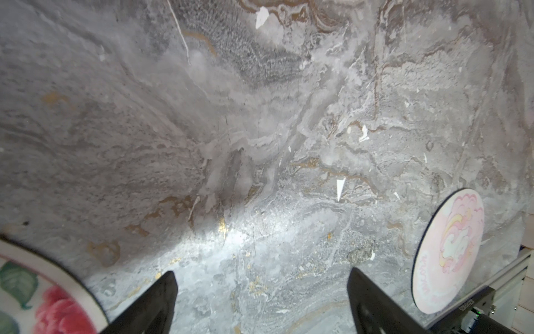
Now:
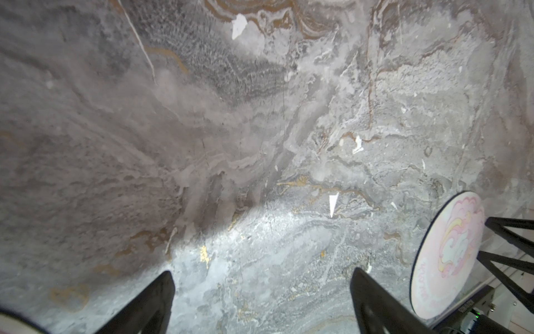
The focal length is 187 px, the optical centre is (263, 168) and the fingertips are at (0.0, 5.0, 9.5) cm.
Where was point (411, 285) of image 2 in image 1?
[413, 277]
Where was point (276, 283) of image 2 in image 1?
[286, 260]
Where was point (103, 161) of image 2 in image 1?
[141, 129]
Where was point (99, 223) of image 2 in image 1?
[134, 185]
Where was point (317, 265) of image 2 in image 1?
[324, 247]
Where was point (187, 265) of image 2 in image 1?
[207, 233]
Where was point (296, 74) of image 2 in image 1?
[310, 63]
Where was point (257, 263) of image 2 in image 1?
[269, 239]
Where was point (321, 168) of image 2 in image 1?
[330, 153]
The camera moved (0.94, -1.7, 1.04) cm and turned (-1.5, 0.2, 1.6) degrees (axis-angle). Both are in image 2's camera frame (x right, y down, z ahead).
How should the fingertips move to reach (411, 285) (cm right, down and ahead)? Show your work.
Match in image 1: (413, 277)
Lens distortion: small
With the camera's turn undone = (413, 277) rotated by (1.5, -0.2, -1.6) degrees = (413, 266)
Shift in y = 266 - 285 = -19 px
Pixels from centre = 266 - 168 = 98 px
Depth = (focal length × move down - pixels from centre × move ahead) / shift = (187 × (-1.7) - 98 × 1.04) / (-19) = (-317.9 - 101.92) / (-19) = -419.82 / (-19) = 22.1 cm
Right of the camera ≈ 17.6 cm
Down from the camera ≈ 12.9 cm
From the fingertips = (right, down, depth) - fingertips = (17.6, 12.9, 22.1) - (0.0, 5.0, 9.5) = (17.6, 7.9, 12.6) cm
If I closed now, would that point be between the fingertips? no
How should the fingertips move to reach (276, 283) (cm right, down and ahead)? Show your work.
Match in image 1: (286, 260)
Lens distortion: small
With the camera's turn undone = (286, 260) rotated by (1.5, -0.2, -1.6) degrees = (288, 253)
Shift in y = 253 - 283 = -30 px
Pixels from centre = 253 - 168 = 85 px
Depth = (focal length × move down - pixels from centre × move ahead) / shift = (187 × (-1.7) - 85 × 1.04) / (-30) = (-317.9 - 88.4) / (-30) = -406.3 / (-30) = 13.5 cm
Right of the camera ≈ 1.0 cm
Down from the camera ≈ 7.7 cm
From the fingertips = (right, down, depth) - fingertips = (1.0, 7.7, 13.5) - (0.0, 5.0, 9.5) = (1.0, 2.7, 4.0) cm
If I closed now, would that point be between the fingertips? no
